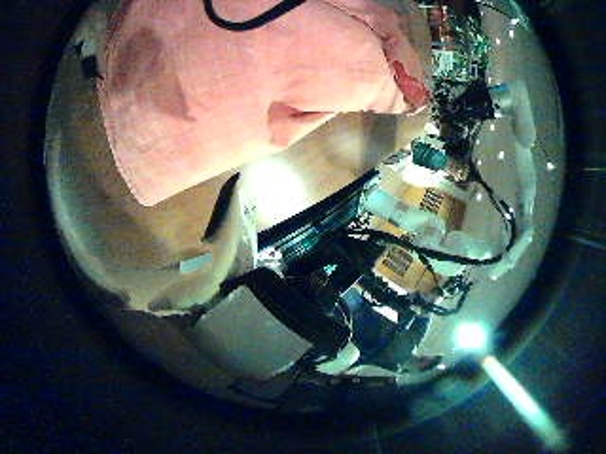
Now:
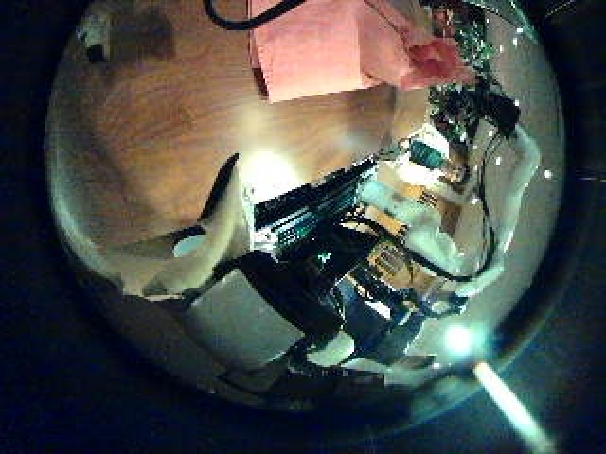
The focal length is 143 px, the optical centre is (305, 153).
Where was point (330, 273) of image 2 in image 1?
[335, 284]
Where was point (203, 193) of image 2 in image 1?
[206, 214]
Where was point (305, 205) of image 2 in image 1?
[309, 222]
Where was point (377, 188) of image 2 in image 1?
[381, 197]
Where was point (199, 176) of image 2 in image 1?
[203, 201]
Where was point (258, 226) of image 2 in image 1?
[262, 245]
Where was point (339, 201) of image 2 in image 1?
[344, 212]
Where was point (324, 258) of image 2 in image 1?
[330, 269]
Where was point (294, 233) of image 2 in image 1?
[299, 246]
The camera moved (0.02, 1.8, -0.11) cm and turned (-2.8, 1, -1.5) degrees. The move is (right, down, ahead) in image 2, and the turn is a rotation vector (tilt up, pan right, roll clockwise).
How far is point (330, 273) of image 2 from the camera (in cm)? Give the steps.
Same point in image 1: (335, 284)
Lens distortion: too large to triangulate
Estimated depth ~ 34.7 cm
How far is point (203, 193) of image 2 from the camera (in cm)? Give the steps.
Same point in image 1: (206, 214)
Lens distortion: too large to triangulate
Estimated depth ~ 13.8 cm
